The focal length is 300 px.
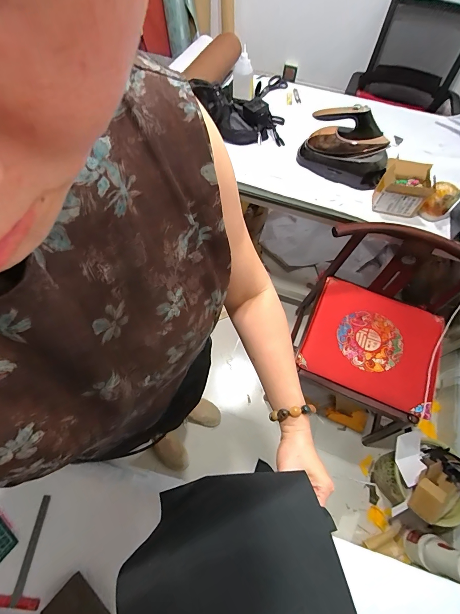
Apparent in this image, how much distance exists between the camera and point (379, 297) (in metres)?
1.118

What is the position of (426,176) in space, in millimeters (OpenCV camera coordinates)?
(590, -390, 901)

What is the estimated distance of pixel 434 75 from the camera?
1.586 m

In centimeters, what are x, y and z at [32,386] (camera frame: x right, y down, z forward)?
(-12.8, 5.1, 19.4)

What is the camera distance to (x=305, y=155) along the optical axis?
1.052 metres

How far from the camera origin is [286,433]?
1.434ft

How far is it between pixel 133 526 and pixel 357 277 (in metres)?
1.520

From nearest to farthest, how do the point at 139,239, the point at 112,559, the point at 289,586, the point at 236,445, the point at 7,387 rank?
the point at 7,387, the point at 139,239, the point at 289,586, the point at 112,559, the point at 236,445

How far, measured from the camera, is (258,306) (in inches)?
17.57

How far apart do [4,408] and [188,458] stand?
1.200 meters

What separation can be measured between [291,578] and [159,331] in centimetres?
26.8

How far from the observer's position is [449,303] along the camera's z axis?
128.2 centimetres

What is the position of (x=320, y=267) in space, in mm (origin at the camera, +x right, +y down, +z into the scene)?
(508, -222, 1688)

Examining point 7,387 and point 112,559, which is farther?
point 112,559

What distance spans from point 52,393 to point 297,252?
5.729 feet

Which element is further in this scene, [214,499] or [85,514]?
[85,514]

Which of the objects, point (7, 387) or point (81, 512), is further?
point (81, 512)

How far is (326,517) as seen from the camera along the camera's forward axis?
304mm

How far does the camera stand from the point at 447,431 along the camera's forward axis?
4.285ft

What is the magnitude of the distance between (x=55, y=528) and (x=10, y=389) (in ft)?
1.924

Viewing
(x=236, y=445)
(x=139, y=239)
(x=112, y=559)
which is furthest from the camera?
(x=236, y=445)

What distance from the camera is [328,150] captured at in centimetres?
100.1

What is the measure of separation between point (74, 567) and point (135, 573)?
400 mm
